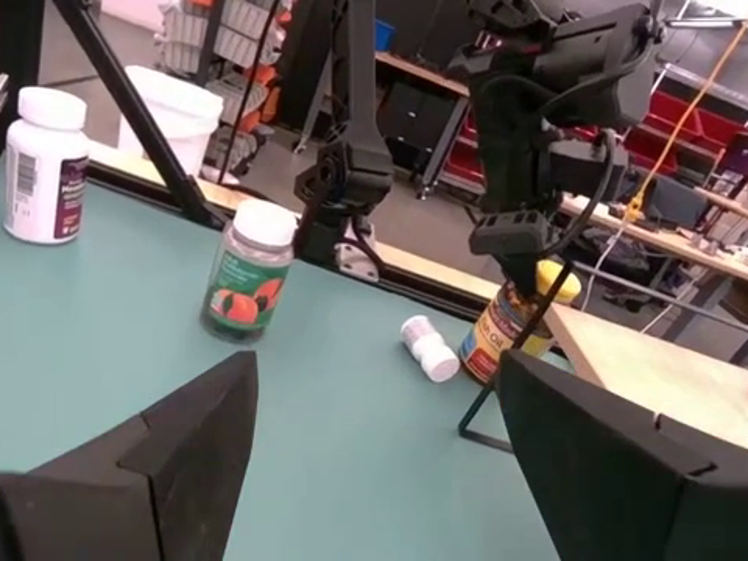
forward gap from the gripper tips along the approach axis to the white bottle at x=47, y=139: 34.2 cm
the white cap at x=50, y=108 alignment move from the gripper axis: 24.2 cm left and 4.6 cm up
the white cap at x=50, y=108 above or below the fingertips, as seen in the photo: above
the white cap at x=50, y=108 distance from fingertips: 42.5 cm
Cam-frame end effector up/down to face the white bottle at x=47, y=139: up
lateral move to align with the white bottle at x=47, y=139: 24.6 cm left
